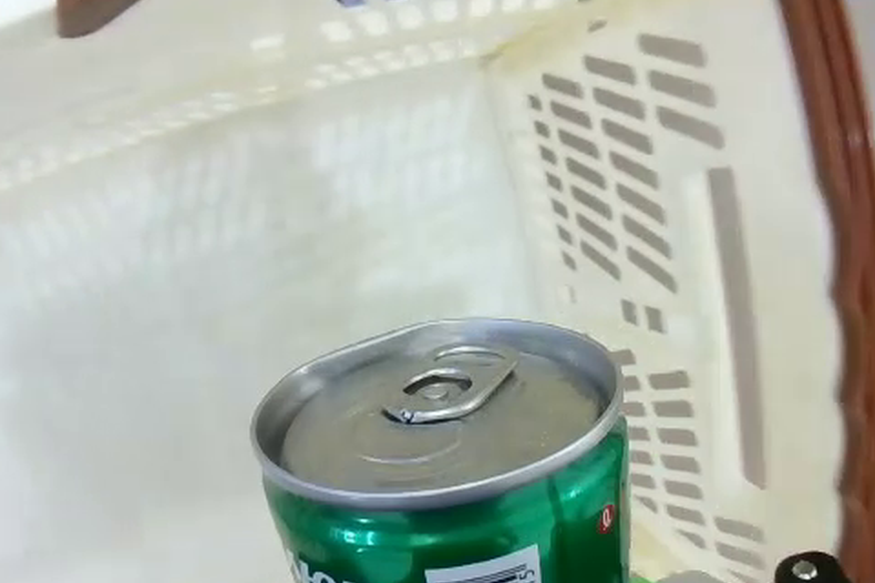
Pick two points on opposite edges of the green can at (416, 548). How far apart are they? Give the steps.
True span ≈ 5.2 cm
Opposite edges: (290, 557), (628, 533)
Span in pixels = √((628 - 290)² + (557 - 533)²) = 339 px
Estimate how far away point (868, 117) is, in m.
0.12
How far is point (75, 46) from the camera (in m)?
0.11
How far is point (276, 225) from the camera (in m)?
0.28
